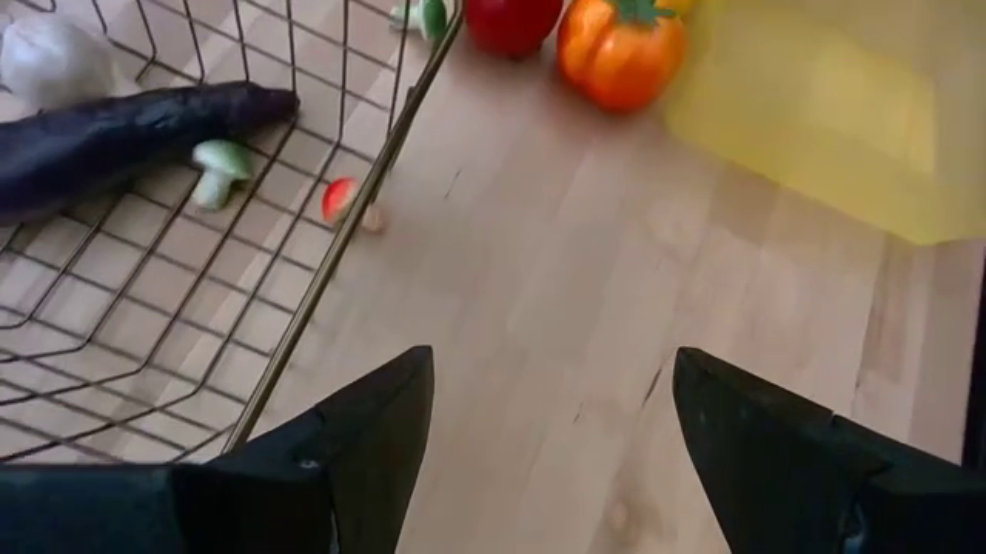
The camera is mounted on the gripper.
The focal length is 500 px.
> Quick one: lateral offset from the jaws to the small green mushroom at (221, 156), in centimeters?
15.7 left
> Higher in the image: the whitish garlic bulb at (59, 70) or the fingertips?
the whitish garlic bulb at (59, 70)
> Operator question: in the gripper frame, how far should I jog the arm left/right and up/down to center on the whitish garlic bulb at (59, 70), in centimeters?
22.0 left; 7.0 up
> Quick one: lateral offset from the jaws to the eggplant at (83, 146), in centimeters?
20.2 left
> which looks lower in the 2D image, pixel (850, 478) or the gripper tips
pixel (850, 478)
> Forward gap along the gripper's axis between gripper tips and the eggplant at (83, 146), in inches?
5.5
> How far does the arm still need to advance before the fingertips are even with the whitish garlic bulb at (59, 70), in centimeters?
15.9
